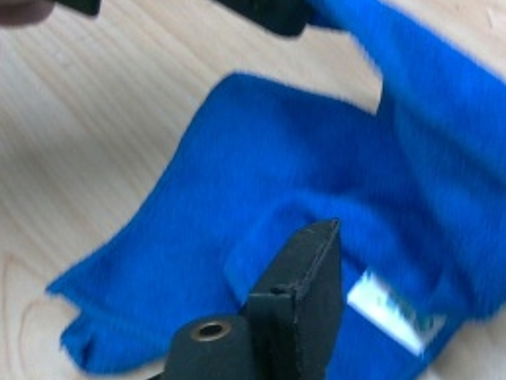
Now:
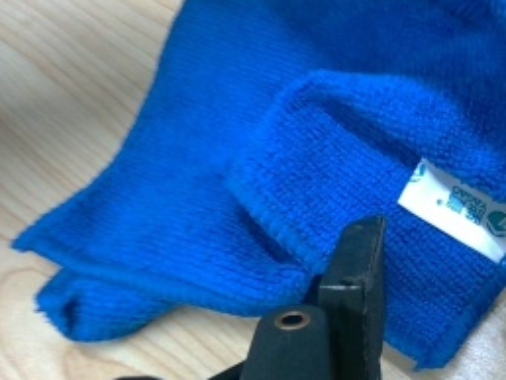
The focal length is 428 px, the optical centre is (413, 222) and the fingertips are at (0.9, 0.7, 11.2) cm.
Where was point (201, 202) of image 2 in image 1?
[200, 275]
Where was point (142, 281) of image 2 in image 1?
[146, 332]
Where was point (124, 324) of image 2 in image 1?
[128, 361]
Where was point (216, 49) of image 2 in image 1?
[229, 138]
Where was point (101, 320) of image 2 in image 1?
[110, 360]
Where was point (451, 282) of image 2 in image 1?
[380, 366]
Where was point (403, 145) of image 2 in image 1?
[356, 255]
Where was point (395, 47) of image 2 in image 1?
[366, 171]
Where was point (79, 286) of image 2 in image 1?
[95, 330]
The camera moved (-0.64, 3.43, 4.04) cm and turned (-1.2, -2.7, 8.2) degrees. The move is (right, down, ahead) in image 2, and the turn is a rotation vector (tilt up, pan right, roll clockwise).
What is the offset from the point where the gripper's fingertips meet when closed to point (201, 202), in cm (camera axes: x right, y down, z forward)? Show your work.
Same point in image 1: (200, 275)
Lens distortion: small
With the camera's turn undone = (200, 275) rotated by (1.2, 2.7, -8.2) degrees = (234, 293)
Disparity in y = 293 - 202 = 91 px
Pixels from centre = 293 - 222 = 71 px
Depth = (focal length * move down - pixels from centre * move ahead) / disparity = (428 * 3.43 - 71 * 4.04) / 91 = (1468.04 - 286.84) / 91 = 1181.2 / 91 = 13.0 cm
Right of the camera = (x - centre x) * depth / focal length = (201 - 413) * 13.0 / 428 = -6.4 cm
Down from the camera = (y - centre y) * depth / focal length = (202 - 222) * 13.0 / 428 = -0.6 cm
From the fingertips = (right, down, depth) - fingertips = (-6.4, -0.6, 13.0) - (0.9, 0.7, 11.2) = (-7.3, -1.3, 1.8) cm
Is that point where the fingertips would close? no
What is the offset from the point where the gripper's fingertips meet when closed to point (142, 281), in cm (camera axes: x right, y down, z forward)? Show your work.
Same point in image 1: (146, 332)
Lens distortion: small
With the camera's turn undone = (146, 332) rotated by (1.2, 2.7, -8.2) degrees = (192, 354)
Disparity in y = 354 - 281 = 73 px
Pixels from centre = 354 - 222 = 132 px
Depth = (focal length * move down - pixels from centre * move ahead) / disparity = (428 * 3.43 - 132 * 4.04) / 73 = (1468.04 - 533.28) / 73 = 934.76 / 73 = 12.8 cm
Right of the camera = (x - centre x) * depth / focal length = (142 - 413) * 12.8 / 428 = -8.1 cm
Down from the camera = (y - centre y) * depth / focal length = (281 - 222) * 12.8 / 428 = 1.8 cm
From the fingertips = (right, down, depth) - fingertips = (-8.1, 1.8, 12.8) - (0.9, 0.7, 11.2) = (-9.0, 1.1, 1.6) cm
Is that point where the fingertips would close? no
